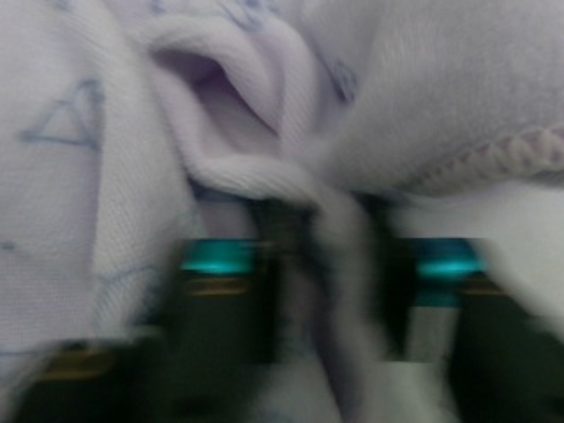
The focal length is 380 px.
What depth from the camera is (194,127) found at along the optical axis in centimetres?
14.3

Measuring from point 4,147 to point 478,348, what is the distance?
5.62 inches

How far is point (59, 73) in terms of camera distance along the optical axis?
13.4 cm

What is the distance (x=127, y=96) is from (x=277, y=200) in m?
0.06

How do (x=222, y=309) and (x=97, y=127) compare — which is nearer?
(x=222, y=309)

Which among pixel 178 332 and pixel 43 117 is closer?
pixel 178 332

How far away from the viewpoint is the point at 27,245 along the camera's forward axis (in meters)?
0.12

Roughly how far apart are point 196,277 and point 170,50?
11.9 centimetres

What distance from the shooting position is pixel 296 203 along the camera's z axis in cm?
11.5

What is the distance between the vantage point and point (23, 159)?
12.3 cm

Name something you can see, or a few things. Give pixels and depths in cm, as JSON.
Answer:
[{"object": "towel", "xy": [333, 256], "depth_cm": 10.9}]

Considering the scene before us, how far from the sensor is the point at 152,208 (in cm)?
11.4

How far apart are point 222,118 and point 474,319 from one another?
0.13 meters

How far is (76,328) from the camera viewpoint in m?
0.11

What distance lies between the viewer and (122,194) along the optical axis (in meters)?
0.11

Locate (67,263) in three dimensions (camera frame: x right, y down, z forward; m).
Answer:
(-0.070, 0.017, 0.124)

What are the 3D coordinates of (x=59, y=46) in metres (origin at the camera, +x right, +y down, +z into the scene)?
(-0.081, -0.060, 0.138)
